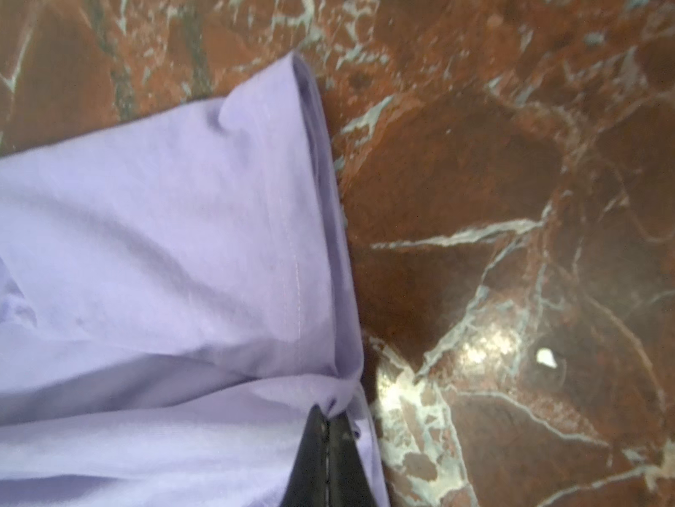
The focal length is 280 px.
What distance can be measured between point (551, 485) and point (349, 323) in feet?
0.317

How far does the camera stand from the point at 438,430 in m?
0.120

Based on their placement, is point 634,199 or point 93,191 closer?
point 634,199

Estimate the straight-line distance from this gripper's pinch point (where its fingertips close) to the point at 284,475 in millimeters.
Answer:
55

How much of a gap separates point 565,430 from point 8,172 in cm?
27.5

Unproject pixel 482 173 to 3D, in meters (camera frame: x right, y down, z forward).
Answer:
(0.051, -0.027, 0.104)

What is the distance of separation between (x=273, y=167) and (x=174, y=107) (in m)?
0.056

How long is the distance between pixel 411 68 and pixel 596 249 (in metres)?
0.086

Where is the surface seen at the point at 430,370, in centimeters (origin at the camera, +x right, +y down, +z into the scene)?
(3.7, 4.4, 11.7)

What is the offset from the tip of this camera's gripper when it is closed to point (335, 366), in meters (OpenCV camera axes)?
(0.005, -0.007, 0.024)

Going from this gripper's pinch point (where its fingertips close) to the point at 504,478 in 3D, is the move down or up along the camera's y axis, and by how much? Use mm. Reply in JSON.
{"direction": "down", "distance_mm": 33}

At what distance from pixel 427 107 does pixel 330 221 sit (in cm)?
5.2

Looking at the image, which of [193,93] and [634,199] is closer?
[634,199]

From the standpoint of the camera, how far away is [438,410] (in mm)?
119

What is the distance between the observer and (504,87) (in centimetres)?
9.9

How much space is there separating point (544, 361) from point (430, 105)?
9.7cm

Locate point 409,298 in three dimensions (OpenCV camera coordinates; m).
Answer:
(0.028, 0.017, 0.115)

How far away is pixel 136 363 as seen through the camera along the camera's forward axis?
133mm

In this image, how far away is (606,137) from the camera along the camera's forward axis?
0.315 feet

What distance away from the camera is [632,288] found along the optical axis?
0.328 ft

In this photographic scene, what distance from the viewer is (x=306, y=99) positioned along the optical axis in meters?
0.108

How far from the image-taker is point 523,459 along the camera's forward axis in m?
0.115

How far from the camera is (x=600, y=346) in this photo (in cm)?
10.4

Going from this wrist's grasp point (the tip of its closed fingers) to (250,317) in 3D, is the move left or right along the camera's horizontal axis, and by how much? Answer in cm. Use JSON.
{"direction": "left", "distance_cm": 3.2}

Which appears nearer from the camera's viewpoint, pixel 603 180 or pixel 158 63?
pixel 603 180
